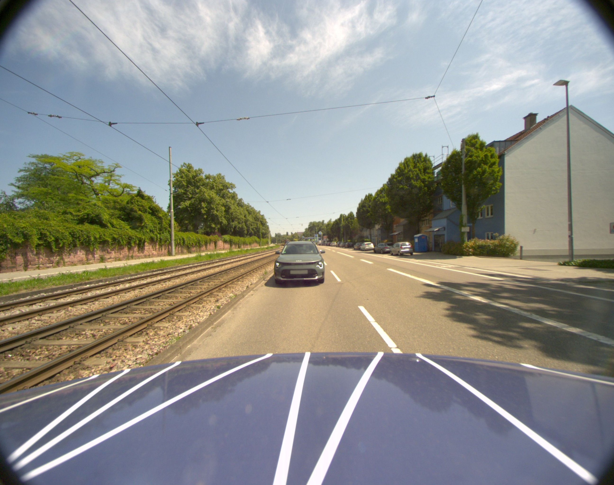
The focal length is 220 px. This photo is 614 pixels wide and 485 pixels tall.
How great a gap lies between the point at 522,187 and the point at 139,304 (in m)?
28.4

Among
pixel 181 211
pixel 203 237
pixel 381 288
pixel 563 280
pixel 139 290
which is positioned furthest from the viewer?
pixel 181 211

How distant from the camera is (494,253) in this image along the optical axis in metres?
19.2

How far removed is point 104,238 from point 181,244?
33.5 ft

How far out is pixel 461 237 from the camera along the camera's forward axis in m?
19.8

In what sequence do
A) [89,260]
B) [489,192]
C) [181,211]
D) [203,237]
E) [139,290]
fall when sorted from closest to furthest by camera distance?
[139,290] → [89,260] → [489,192] → [203,237] → [181,211]

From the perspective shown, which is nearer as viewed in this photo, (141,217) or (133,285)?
(133,285)

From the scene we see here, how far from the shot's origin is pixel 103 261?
15266 millimetres

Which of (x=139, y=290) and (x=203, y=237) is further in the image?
(x=203, y=237)

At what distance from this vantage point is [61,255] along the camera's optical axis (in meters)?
12.6

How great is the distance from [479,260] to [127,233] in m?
28.1

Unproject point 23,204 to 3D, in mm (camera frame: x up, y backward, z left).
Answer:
(10226, -53839, 71072)

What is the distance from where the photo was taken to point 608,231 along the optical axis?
11.5 m

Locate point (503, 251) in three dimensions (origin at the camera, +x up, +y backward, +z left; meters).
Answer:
(-0.57, -18.93, -17.15)

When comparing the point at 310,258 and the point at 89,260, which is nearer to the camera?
the point at 310,258

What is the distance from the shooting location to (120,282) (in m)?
9.64

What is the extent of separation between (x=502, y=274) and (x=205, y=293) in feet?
44.5

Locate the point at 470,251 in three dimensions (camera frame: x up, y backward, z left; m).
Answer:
(-0.62, -19.18, -14.43)

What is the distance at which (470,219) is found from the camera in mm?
23744

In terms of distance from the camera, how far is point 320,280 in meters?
7.85

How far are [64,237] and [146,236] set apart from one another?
663 cm

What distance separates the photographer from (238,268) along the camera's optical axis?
14.2 m

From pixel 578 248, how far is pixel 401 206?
639 inches
